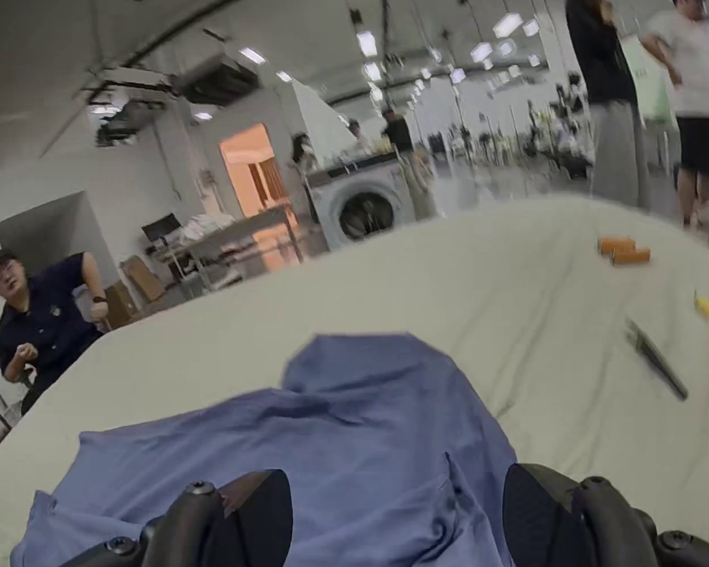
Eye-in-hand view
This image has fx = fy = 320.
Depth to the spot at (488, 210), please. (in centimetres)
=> 89.6
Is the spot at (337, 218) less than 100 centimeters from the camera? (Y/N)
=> N
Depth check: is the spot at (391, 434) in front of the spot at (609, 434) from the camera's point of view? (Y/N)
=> N
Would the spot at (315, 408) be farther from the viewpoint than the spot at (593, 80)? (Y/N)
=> N
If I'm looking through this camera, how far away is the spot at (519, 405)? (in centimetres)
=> 25.2
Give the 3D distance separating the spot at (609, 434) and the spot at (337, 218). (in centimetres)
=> 198.3
